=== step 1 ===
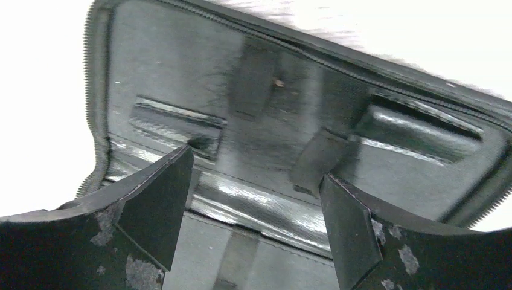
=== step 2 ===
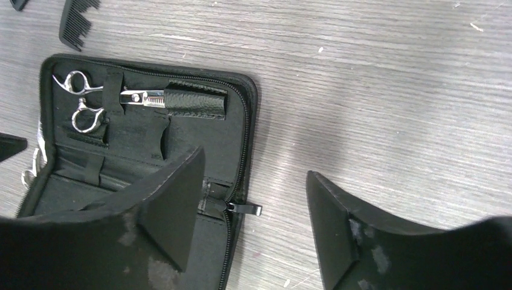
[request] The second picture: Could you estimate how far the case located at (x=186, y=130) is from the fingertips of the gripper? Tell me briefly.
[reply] 0.100m in a straight line.
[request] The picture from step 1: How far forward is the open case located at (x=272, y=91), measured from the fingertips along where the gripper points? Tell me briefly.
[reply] The open case located at (x=272, y=91): 0.031m.
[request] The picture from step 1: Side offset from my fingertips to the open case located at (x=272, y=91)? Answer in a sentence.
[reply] It's 0.011m to the right.
